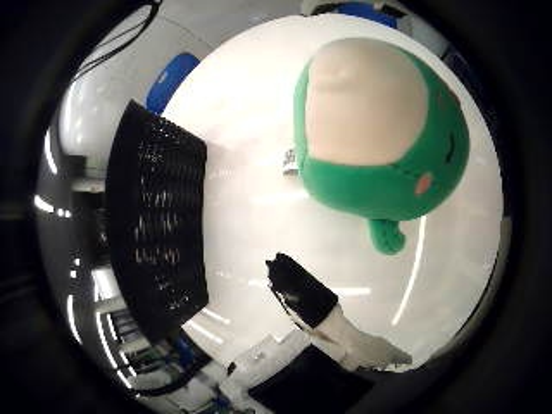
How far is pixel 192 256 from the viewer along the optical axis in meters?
0.167

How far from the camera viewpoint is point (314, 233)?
0.402 feet

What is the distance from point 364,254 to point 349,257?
16mm

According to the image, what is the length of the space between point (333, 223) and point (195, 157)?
0.201 meters

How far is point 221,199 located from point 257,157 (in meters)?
0.076

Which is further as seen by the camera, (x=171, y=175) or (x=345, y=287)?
(x=171, y=175)

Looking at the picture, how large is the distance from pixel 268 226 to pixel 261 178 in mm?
56

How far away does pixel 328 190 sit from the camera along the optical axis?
0.200 ft

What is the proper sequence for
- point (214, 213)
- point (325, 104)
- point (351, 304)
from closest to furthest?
point (325, 104) → point (351, 304) → point (214, 213)

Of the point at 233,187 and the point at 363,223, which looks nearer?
the point at 363,223

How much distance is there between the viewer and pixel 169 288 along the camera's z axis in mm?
123

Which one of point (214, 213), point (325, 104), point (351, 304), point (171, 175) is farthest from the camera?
point (214, 213)

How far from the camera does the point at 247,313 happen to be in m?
0.154

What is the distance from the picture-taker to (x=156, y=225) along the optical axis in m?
0.117

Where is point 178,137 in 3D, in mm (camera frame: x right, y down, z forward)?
(-128, -90, 136)

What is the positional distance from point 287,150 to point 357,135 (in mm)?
91

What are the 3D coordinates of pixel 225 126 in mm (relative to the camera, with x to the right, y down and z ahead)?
(-76, -120, 176)

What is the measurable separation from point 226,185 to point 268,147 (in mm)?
75

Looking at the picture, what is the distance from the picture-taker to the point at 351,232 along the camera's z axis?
109mm

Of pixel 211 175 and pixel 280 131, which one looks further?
pixel 211 175

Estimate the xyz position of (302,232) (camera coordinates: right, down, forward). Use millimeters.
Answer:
(29, 29, 127)

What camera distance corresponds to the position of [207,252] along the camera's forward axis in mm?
184

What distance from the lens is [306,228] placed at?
126mm
